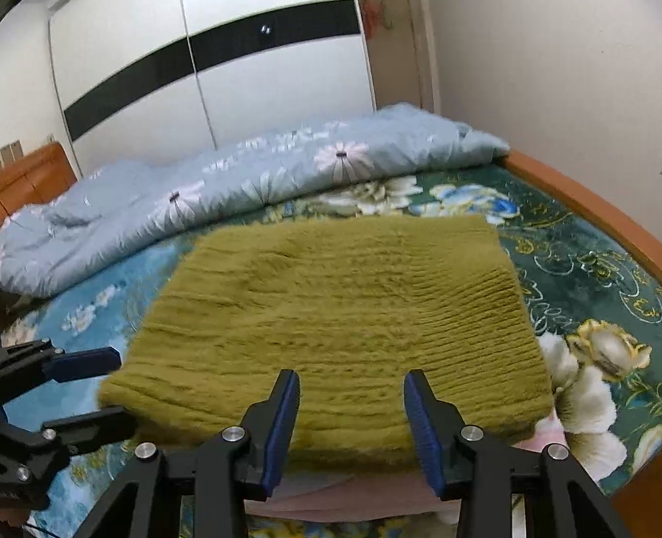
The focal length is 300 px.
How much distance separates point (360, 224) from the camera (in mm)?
243

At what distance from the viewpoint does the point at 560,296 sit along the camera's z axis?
27.7 centimetres

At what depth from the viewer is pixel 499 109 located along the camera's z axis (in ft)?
6.300

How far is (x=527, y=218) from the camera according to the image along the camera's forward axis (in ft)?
1.395

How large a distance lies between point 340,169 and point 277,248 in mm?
468

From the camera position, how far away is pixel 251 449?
70 mm

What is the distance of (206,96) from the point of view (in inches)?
60.13

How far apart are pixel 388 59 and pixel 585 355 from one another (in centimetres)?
361.0

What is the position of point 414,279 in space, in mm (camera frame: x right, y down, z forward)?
(54, 6, 188)

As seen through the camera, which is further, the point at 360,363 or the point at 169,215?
the point at 169,215

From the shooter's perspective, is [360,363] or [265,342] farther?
[265,342]

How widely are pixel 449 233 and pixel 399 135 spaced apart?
553mm

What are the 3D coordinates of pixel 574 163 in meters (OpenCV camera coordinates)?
(1.494, -0.722, 1.315)

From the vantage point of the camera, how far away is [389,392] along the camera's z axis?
0.134 metres

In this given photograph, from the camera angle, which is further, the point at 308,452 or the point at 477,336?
the point at 477,336

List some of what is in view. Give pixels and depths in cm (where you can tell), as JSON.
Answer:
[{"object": "flowery bed", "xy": [610, 278]}, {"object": "blue quilt", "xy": [253, 180], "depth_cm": 66.8}]

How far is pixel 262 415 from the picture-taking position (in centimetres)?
8.5

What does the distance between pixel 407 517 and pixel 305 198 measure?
0.619m
